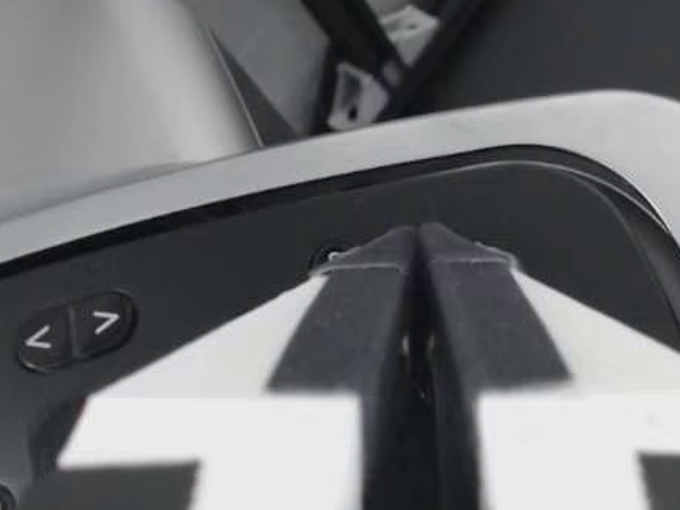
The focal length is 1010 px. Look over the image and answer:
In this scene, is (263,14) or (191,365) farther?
(263,14)

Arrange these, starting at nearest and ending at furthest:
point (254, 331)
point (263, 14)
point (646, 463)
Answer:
point (646, 463) < point (254, 331) < point (263, 14)

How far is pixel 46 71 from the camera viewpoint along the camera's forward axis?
0.683ft

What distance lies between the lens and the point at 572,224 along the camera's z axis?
16.1cm

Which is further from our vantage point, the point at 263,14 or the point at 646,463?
the point at 263,14

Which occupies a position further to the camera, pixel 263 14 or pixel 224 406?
pixel 263 14

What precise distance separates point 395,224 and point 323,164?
1.7 cm

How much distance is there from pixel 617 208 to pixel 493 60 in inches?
13.30

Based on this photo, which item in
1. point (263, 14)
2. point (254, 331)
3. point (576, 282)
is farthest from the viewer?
point (263, 14)

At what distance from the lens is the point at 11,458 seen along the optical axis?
0.17 m

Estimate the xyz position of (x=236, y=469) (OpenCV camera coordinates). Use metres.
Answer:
(-0.006, 0.013, 0.062)

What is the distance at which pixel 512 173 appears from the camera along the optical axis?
0.543 feet

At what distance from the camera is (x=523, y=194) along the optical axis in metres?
0.16

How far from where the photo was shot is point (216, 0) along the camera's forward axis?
0.39 metres

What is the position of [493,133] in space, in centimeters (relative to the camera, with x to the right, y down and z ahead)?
(2.6, -2.1, 17.0)

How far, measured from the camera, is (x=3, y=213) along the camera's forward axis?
19.2 cm

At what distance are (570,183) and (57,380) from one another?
9.1 cm

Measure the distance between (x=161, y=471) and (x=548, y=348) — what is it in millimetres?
32

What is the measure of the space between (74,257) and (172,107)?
0.141 feet

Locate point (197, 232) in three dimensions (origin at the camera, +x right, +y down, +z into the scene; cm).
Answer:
(-2.4, -0.4, 17.3)

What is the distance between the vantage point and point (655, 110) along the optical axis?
168 mm

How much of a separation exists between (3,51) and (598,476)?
0.18m

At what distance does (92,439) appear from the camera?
0.07 m
